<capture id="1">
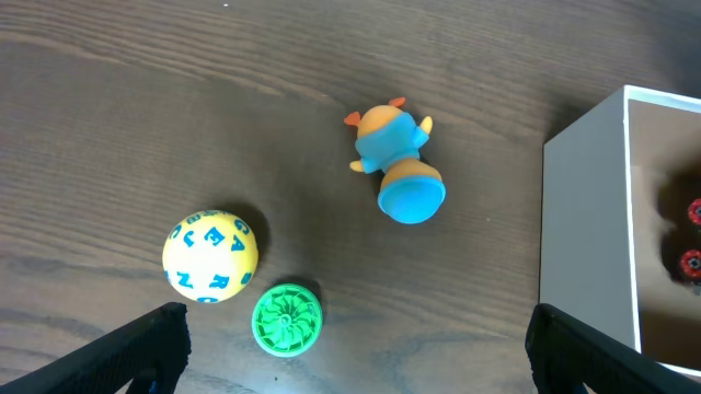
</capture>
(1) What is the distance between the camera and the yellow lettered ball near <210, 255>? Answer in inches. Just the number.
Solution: 9.2
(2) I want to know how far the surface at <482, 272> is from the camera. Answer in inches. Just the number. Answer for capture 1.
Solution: 12.1
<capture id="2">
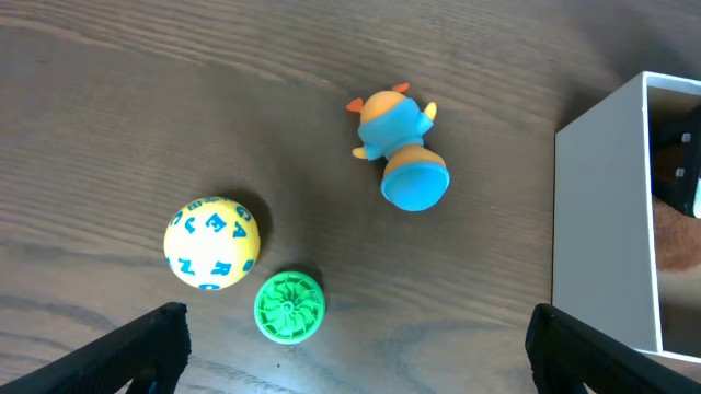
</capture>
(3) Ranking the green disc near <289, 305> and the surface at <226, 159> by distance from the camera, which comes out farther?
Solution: surface at <226, 159>
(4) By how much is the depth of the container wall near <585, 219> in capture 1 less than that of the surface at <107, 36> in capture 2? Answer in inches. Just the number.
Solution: 2.8
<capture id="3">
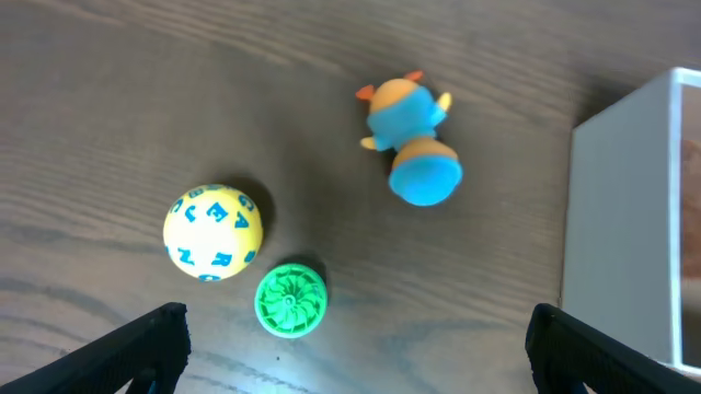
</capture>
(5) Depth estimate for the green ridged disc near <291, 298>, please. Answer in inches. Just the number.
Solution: 9.8
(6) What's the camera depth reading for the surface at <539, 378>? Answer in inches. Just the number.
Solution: 3.3
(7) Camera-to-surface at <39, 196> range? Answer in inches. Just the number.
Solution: 11.0
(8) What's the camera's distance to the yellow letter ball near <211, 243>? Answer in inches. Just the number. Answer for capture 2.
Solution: 9.1
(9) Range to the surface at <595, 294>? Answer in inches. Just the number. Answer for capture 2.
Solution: 9.8
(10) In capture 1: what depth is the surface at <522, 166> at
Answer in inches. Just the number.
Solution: 13.4
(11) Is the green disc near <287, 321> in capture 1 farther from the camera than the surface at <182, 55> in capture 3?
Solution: No
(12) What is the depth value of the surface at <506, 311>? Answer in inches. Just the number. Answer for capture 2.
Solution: 11.6
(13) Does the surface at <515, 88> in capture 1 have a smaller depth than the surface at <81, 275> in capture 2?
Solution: No
